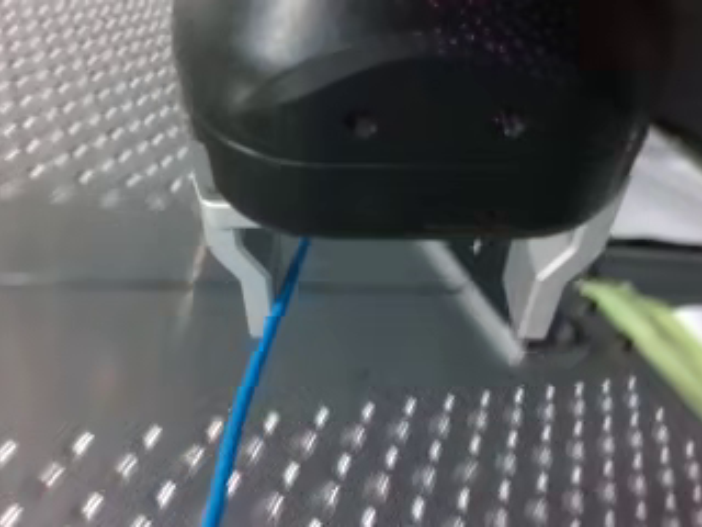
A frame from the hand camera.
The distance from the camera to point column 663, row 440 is 30.4 centimeters.
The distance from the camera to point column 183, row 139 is 35.5 centimeters.
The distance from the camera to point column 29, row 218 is 26.0 centimeters.
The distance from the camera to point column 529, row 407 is 28.6 centimeters.
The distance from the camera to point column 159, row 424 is 20.7 centimeters.
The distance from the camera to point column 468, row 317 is 32.5 centimeters.
